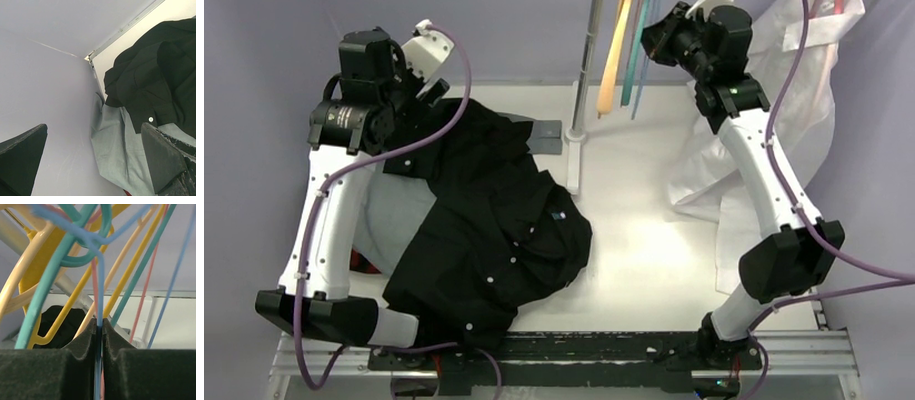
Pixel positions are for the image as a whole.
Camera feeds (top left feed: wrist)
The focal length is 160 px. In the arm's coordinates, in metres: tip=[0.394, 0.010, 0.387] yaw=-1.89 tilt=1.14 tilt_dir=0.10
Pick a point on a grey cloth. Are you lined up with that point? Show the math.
Grey cloth: pixel (112, 147)
Spot straight below the gripper: (182, 124)
Gap right in the picture ≈ -0.178 m
Gap up in the picture ≈ -0.065 m
Picture right, in the arm's axes = (cos(yaw), sin(yaw)) = (cos(-1.89), sin(-1.89)) = (-0.314, -0.949)
Picture up, in the arm's axes = (-sin(yaw), cos(yaw)) = (0.949, -0.314)
Move = gap right · picture right + gap up · picture up = -0.178 · (-0.314, -0.949) + (-0.065) · (0.949, -0.314) = (-0.006, 0.189) m
Goal = tip + move = (0.394, 0.010) + (-0.006, 0.189) = (0.388, 0.199) m
Length of the move = √((-0.006)² + 0.189²) = 0.189 m
Lined up (within 0.02 m)? 0.189 ≥ 0.02, so no
